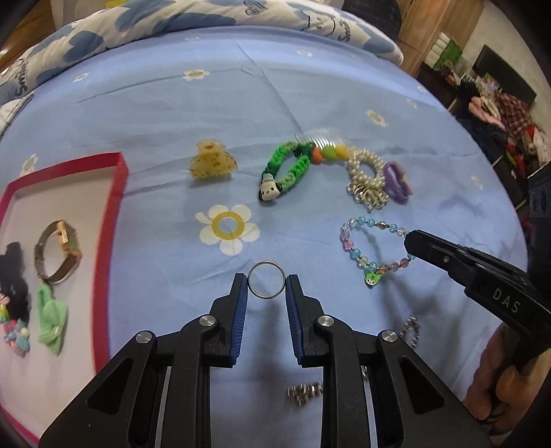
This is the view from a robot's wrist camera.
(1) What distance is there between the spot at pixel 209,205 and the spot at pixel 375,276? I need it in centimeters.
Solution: About 15.3 cm.
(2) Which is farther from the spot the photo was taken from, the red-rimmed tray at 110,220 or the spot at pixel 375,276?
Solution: The spot at pixel 375,276 is further.
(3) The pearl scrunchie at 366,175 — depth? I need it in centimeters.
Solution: It's about 22.3 cm away.
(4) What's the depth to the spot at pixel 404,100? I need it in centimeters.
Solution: Looks like 42.7 cm.
